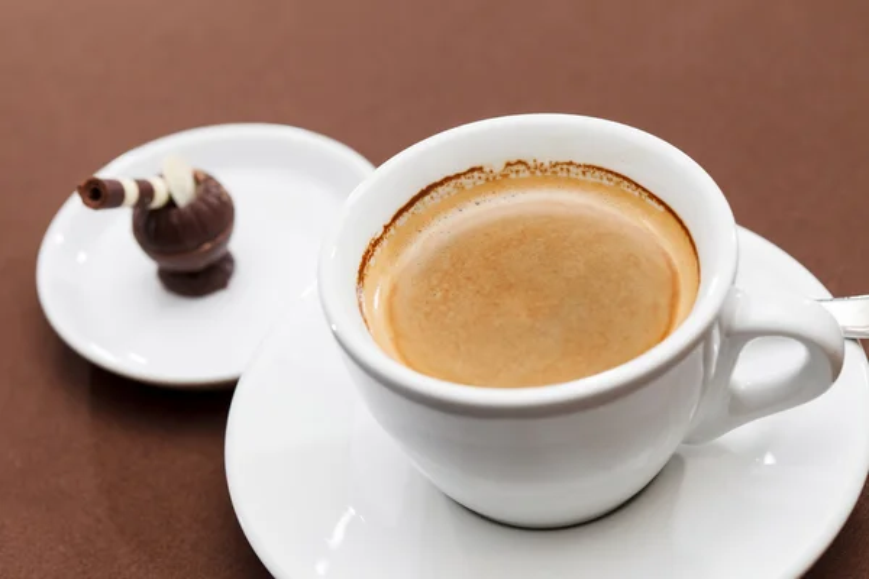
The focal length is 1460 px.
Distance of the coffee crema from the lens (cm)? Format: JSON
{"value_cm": 31.1}
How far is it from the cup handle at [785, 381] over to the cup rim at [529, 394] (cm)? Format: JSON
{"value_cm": 5.9}
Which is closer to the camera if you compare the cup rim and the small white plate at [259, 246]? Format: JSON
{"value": "cup rim"}
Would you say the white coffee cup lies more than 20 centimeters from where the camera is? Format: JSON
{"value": true}
